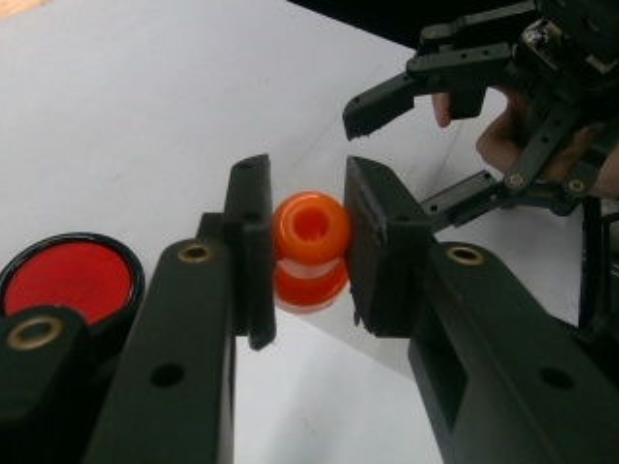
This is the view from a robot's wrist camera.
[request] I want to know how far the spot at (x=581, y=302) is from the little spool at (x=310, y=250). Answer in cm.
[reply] Approximately 24.5 centimeters.
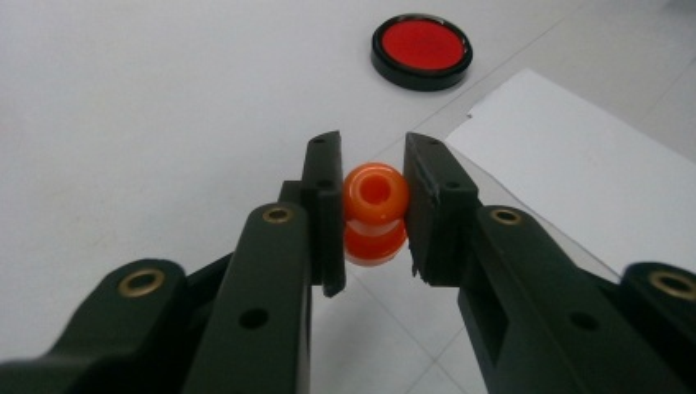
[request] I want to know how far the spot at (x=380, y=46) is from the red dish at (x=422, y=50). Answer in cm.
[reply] Approximately 2.9 centimeters.
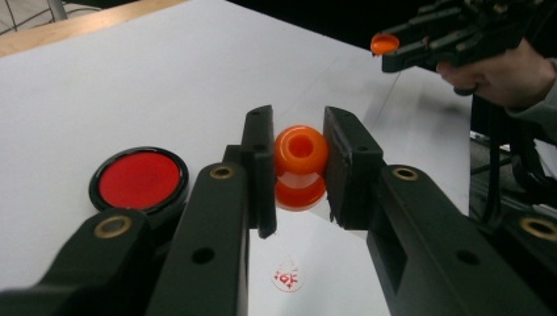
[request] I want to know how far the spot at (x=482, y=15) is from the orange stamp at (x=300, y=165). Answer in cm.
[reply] Approximately 28.5 centimeters.
